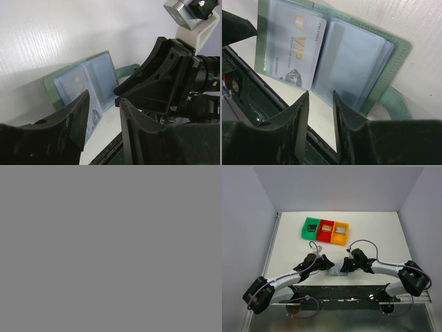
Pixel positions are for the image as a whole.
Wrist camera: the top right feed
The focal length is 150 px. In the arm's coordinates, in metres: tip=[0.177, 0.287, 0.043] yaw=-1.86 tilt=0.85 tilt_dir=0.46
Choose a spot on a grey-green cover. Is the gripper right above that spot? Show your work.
Grey-green cover: at (400, 56)
Going straight down, the gripper lands at: (331, 90)
Error right in the picture ≈ 0.064 m
Error up in the picture ≈ 0.043 m
Picture right, in the arm's axes = (cos(yaw), sin(yaw)) = (cos(-1.86), sin(-1.86)) = (-0.285, -0.958)
Picture up, in the arm's axes = (-sin(yaw), cos(yaw)) = (0.958, -0.285)
Move = error right · picture right + error up · picture up = 0.064 · (-0.285, -0.958) + 0.043 · (0.958, -0.285) = (0.023, -0.074) m
New position = tip + move = (0.177, 0.287) + (0.023, -0.074) = (0.200, 0.213) m
Distance to move = √(0.023² + (-0.074)²) = 0.077 m
Lined up (within 0.02 m)? 0.077 ≥ 0.02, so no
